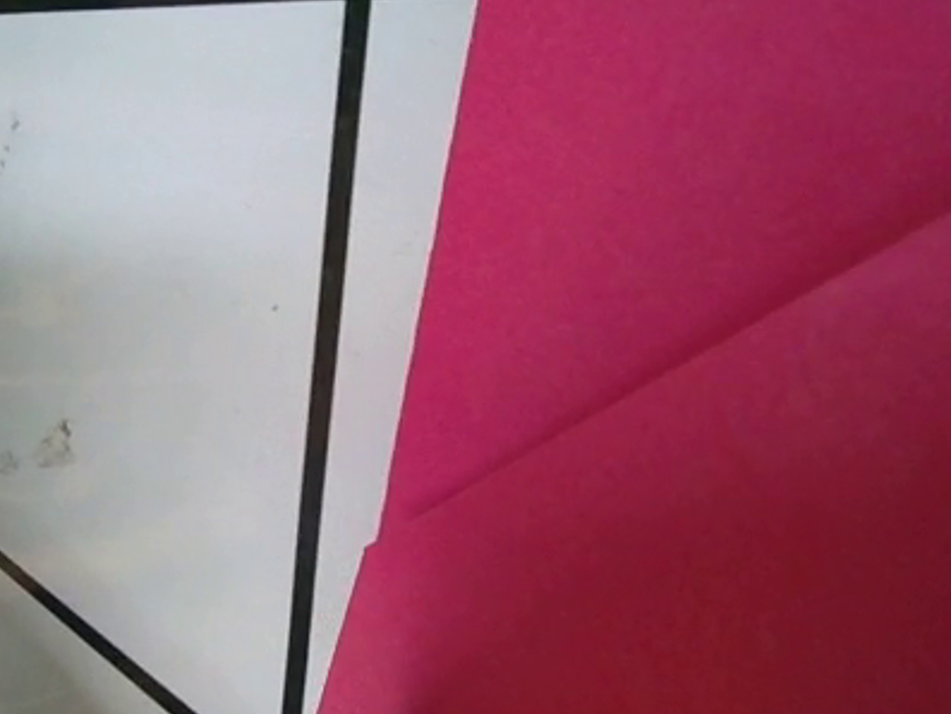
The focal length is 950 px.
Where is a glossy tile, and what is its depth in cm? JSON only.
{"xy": [152, 195], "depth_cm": 12.9}
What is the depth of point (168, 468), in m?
0.136
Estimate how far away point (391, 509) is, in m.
0.089
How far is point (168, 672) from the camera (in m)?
0.144
